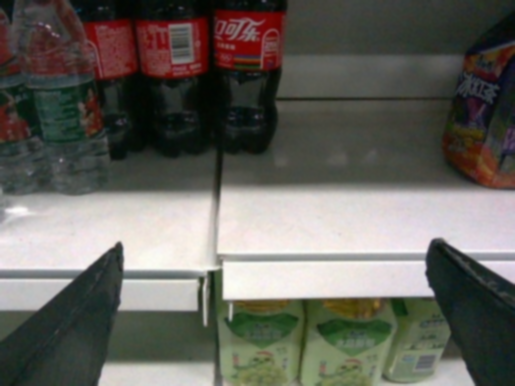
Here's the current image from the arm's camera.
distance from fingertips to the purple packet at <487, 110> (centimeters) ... 35.8
